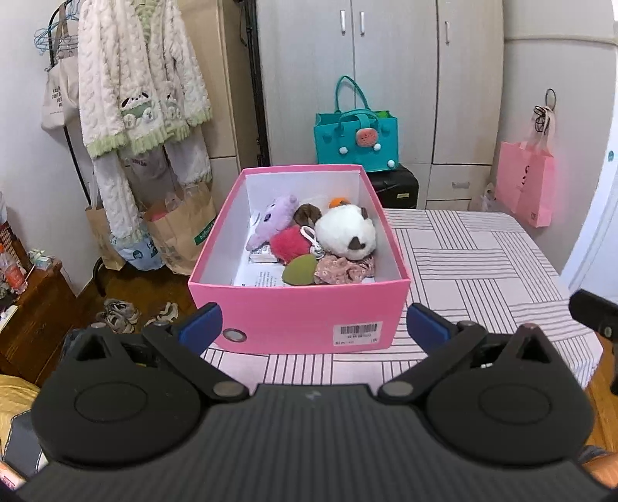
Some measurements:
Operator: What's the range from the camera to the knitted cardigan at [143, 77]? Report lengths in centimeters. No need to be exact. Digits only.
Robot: 71
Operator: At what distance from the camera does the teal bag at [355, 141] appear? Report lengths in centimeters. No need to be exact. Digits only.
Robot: 96
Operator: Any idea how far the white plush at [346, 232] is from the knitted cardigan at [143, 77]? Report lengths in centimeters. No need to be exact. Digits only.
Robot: 85
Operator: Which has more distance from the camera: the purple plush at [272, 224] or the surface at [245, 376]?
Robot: purple plush at [272, 224]
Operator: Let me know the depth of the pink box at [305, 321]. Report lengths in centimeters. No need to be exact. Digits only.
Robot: 27
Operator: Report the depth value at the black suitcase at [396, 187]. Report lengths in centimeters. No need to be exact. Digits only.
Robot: 101
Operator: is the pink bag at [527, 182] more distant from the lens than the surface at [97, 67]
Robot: Yes
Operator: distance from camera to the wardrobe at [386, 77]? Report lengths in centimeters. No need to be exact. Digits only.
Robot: 98
